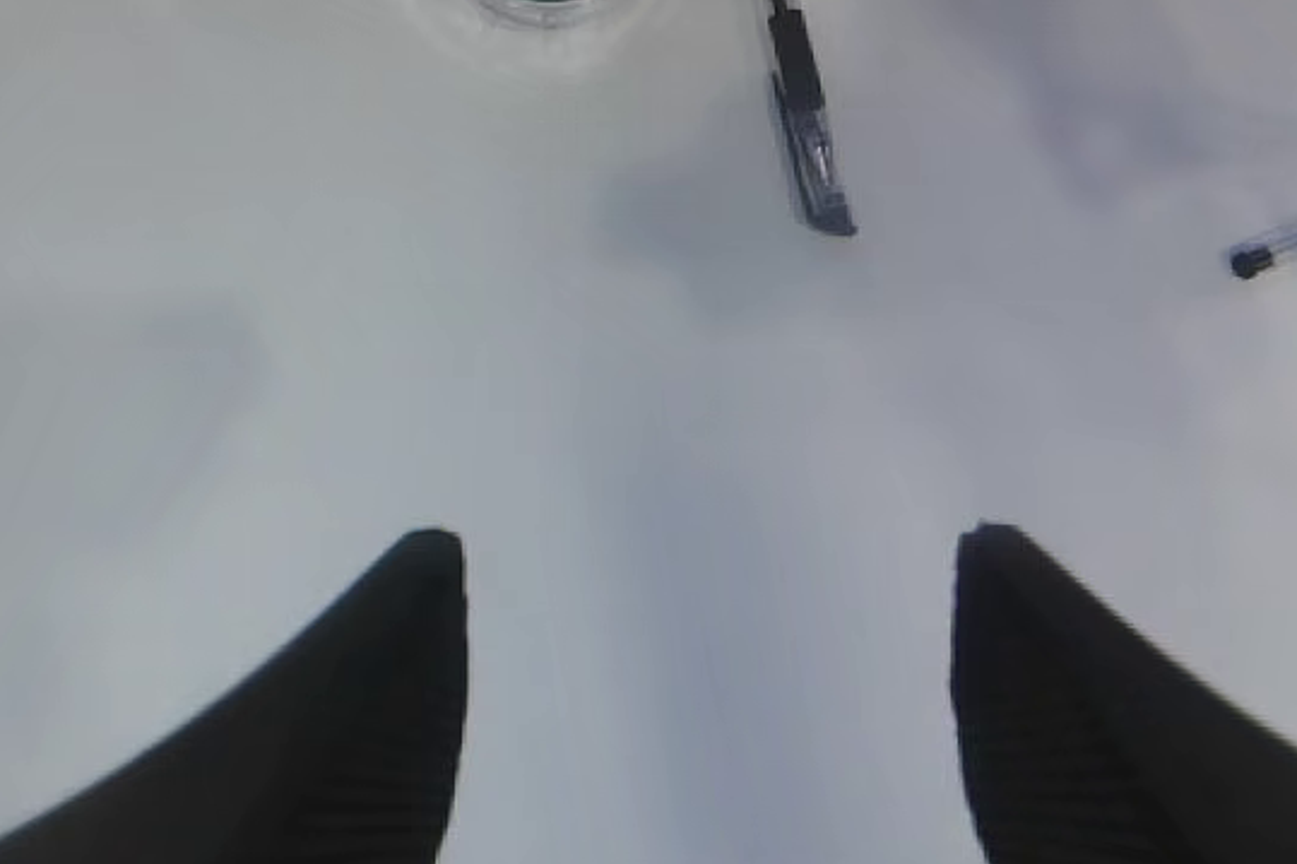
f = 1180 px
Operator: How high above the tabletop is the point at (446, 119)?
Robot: around 0.0 centimetres
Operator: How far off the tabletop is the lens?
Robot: around 32.1 centimetres
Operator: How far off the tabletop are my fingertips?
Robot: around 19.8 centimetres
